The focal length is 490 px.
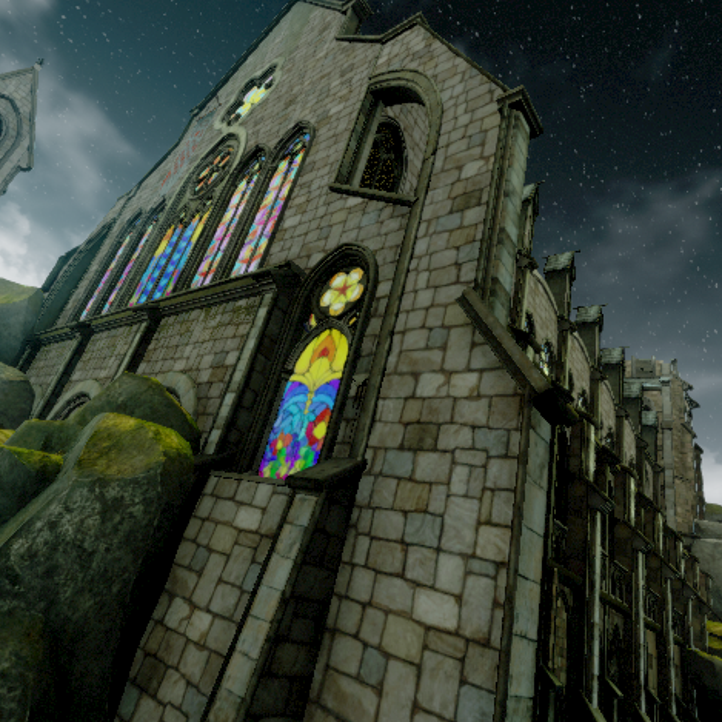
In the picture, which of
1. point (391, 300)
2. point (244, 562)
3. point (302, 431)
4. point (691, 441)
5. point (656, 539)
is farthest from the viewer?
point (691, 441)

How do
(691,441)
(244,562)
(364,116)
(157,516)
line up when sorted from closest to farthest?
(157,516), (244,562), (364,116), (691,441)

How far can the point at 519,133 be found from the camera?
9617 millimetres

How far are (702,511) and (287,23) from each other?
5212 cm

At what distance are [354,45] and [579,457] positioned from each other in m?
16.6

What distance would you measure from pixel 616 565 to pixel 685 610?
44.6 ft

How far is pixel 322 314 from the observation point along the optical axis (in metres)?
10.8

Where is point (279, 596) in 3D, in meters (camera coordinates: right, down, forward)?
(-1.06, 2.99, 6.51)

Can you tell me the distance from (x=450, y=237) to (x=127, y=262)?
1683 centimetres

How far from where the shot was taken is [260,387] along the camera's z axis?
10398 mm

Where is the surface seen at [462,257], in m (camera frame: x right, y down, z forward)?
(1.78, -1.84, 8.67)

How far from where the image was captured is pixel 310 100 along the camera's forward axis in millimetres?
16773

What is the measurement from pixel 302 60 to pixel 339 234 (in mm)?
12349

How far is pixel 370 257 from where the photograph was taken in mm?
10159

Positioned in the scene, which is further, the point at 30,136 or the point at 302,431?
the point at 30,136

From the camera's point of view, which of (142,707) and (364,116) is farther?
(364,116)

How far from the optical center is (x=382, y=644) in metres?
6.43

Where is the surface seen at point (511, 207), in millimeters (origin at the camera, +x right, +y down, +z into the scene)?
(2734, -2829, 8936)

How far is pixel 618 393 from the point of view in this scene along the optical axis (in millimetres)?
35935

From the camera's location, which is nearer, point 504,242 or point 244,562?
point 244,562

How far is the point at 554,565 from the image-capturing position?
571 inches

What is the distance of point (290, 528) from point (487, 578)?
2.68m

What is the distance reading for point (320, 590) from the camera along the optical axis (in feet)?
22.9
